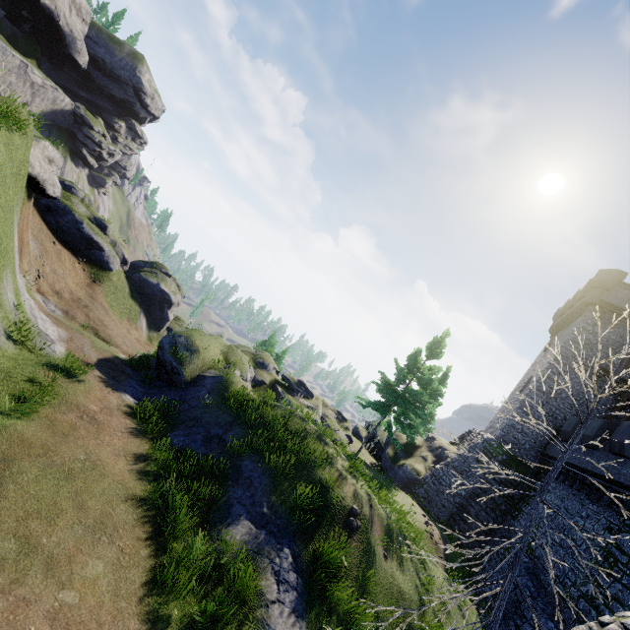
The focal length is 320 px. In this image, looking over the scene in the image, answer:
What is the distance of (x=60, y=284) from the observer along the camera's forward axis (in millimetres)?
20891

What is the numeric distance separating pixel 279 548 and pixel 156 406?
818 cm

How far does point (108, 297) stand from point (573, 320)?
40.5 meters

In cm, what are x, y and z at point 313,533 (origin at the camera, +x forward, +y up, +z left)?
(902, -625, 4)

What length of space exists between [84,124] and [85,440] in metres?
65.9

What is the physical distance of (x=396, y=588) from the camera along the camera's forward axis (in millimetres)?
10000

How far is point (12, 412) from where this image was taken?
8.54 meters

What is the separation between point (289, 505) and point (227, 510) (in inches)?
71.1

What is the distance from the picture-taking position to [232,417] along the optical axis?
12.9 m

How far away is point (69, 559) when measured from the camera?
5.88 meters

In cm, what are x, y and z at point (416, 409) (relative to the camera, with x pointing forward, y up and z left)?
(2306, -695, -746)

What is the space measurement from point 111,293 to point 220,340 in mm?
11215

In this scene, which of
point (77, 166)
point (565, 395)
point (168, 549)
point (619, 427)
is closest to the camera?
point (168, 549)

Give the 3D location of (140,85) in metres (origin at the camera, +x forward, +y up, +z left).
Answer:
(58.19, 42.46, 32.28)

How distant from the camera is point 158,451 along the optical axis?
34.9 ft

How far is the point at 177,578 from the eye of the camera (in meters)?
6.57

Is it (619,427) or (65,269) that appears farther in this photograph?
(65,269)

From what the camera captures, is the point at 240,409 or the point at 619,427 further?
the point at 619,427

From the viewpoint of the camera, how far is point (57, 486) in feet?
23.4

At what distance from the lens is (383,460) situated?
29.3 metres

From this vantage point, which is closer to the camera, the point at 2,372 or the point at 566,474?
the point at 2,372

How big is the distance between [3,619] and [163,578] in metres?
2.56

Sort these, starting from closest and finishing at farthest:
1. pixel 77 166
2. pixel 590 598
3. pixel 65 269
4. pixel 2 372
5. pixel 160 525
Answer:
pixel 160 525 → pixel 2 372 → pixel 590 598 → pixel 65 269 → pixel 77 166
